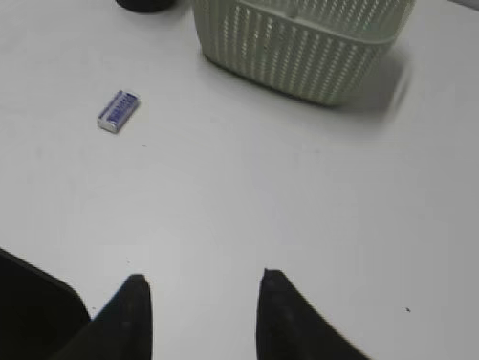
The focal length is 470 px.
<question>Left/right offset of the eraser with respect to the end effector in meters? Positive means right.</question>
<answer>-0.078</answer>
<question>Left/right offset of the basket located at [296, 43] with respect to the end effector in meters? Use signs: + is right.</question>
<answer>0.086</answer>
<question>How far back from the lens is the basket in meters?</question>
<answer>0.420</answer>
<question>How far in the gripper's pointing direction does the eraser lie beyond the fingertips in meters?</question>
<answer>0.355</answer>
<question>From what the wrist cam shows, up or down to be dead-on the basket?</question>
<answer>up</answer>
